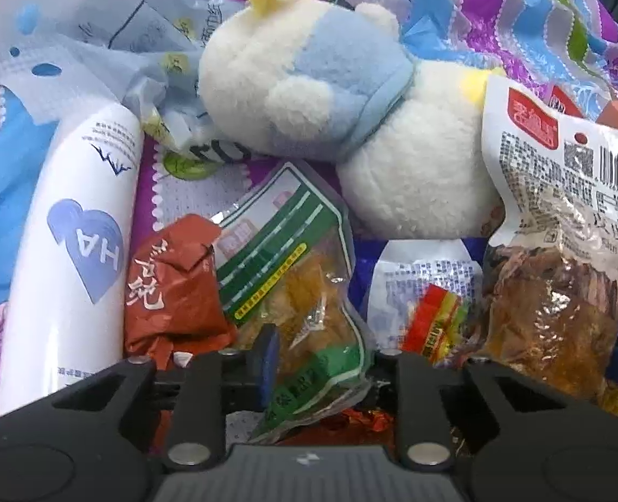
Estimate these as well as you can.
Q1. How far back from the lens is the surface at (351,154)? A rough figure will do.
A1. approx. 20 centimetres

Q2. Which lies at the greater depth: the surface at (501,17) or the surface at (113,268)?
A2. the surface at (501,17)

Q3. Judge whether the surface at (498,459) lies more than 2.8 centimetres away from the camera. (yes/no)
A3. yes

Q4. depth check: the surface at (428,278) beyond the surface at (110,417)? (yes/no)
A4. yes

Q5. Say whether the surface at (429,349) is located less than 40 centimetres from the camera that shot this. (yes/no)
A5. yes

